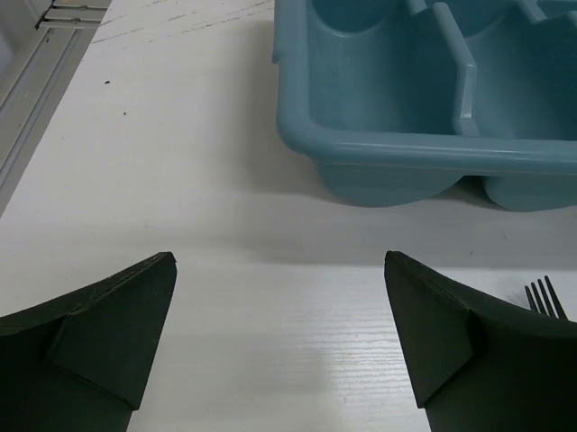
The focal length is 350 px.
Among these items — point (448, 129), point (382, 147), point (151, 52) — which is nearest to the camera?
point (382, 147)

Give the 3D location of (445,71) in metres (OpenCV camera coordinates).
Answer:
(0.119, -0.115, 0.270)

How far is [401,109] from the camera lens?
0.313 metres

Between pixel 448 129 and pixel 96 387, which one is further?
pixel 448 129

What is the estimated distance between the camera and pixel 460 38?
267 mm

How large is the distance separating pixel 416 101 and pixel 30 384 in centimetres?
31.3

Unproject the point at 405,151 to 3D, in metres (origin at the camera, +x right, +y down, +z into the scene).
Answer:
(0.059, -0.036, 0.182)

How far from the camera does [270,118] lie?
31.8 centimetres

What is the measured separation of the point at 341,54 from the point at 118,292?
0.341 meters

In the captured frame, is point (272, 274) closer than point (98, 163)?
Yes

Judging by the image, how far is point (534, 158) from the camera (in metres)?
0.187

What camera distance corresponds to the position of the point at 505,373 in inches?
2.62

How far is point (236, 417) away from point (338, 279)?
10.2cm

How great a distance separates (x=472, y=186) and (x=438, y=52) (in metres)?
0.112

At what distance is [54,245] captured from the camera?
0.235 metres

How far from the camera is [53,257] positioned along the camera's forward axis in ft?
0.754

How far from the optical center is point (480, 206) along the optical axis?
279 mm

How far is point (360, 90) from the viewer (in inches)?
13.09

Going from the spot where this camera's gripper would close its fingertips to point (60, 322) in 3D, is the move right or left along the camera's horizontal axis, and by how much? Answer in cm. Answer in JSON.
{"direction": "left", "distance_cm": 4.6}

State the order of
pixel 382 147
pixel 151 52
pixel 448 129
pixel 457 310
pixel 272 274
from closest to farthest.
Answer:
pixel 457 310, pixel 382 147, pixel 272 274, pixel 448 129, pixel 151 52

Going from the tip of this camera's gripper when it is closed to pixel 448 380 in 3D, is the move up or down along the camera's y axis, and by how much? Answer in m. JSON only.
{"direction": "down", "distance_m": 0.025}

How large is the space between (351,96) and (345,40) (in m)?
0.101

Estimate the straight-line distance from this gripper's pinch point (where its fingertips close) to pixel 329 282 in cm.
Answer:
9.4

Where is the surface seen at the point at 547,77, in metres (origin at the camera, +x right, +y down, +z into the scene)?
(0.233, -0.130, 0.316)

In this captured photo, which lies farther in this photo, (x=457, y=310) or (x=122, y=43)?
(x=122, y=43)

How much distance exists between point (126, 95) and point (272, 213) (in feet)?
0.611

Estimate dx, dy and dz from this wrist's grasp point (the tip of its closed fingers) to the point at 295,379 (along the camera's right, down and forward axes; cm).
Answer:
(0.8, 7.4, 5.1)
